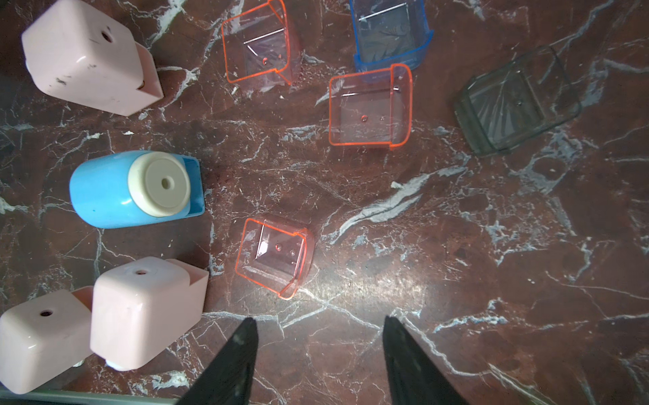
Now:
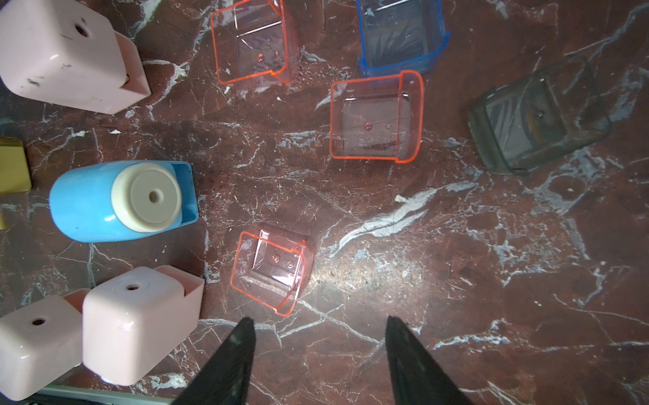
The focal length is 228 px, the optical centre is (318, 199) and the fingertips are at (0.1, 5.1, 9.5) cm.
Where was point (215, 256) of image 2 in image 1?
[220, 248]
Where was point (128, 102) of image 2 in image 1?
[142, 104]
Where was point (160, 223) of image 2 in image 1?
[172, 208]
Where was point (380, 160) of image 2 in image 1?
[375, 148]
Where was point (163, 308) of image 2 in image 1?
[170, 292]
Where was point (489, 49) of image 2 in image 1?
[470, 46]
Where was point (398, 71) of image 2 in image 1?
[389, 65]
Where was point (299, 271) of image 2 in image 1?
[301, 259]
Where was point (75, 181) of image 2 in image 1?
[93, 168]
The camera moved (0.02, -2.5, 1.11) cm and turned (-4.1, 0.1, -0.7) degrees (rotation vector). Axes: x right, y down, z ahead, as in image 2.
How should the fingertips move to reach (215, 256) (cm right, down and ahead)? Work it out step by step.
In image 1: (220, 248)
Lens distortion: small
Corrected for the turn = (220, 248) rotated by (4.1, -0.1, 0.7) degrees = (220, 230)
Disparity in y = 230 - 256 = -26 px
Pixels from centre = 230 - 199 = 31 px
Depth = (focal length * move down - pixels from centre * move ahead) / disparity = (228 * (-2.5) - 31 * 1.11) / (-26) = (-570 - 34.41) / (-26) = -604.41 / (-26) = 23.2 cm
Right of the camera ~ -10.5 cm
Down from the camera ~ 5.4 cm
Offset = (right, down, depth) - fingertips = (-10.5, 5.4, 23.2) - (0.1, 5.1, 9.5) = (-10.6, 0.3, 13.7) cm
Between the fingers? no
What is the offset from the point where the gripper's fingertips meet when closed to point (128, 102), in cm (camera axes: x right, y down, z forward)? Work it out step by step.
In image 1: (142, 104)
Lens distortion: small
Corrected for the turn = (142, 104) rotated by (4.1, -0.1, 0.7) degrees = (137, 82)
Disparity in y = 82 - 102 = -20 px
Pixels from centre = 82 - 199 = -117 px
Depth = (focal length * move down - pixels from centre * move ahead) / disparity = (228 * (-2.5) - (-117) * 1.11) / (-20) = (-570 - (-129.87)) / (-20) = -440.13 / (-20) = 22.0 cm
Right of the camera ~ -18.4 cm
Down from the camera ~ -8.7 cm
Offset = (right, down, depth) - fingertips = (-18.4, -8.7, 22.0) - (0.1, 5.1, 9.5) = (-18.5, -13.8, 12.5) cm
Between the fingers? no
